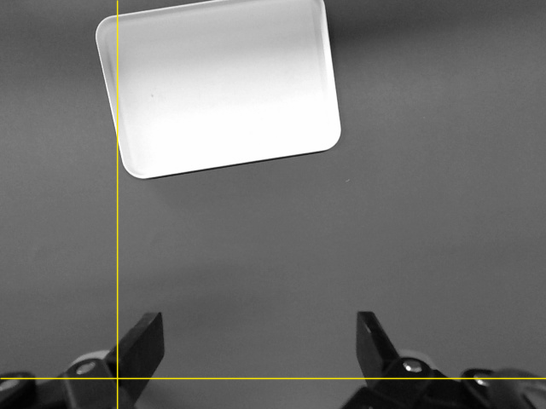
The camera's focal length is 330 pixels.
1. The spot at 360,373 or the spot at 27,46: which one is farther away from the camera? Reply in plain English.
It would be the spot at 360,373.
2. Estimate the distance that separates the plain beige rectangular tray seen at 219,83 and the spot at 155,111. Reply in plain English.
approx 11.7 cm
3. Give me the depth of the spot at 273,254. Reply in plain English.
That's 59.6 cm.
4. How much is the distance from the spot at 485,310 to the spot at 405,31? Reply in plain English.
Approximately 53.5 cm.
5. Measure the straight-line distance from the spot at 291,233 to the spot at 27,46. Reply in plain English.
~53.2 cm
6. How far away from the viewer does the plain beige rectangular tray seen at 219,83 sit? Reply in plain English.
I'd say 54.7 cm.
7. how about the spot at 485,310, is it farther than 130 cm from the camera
no
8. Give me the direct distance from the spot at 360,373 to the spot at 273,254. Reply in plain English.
That's roughly 29.7 cm.
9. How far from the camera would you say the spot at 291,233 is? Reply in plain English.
Around 59.1 cm.
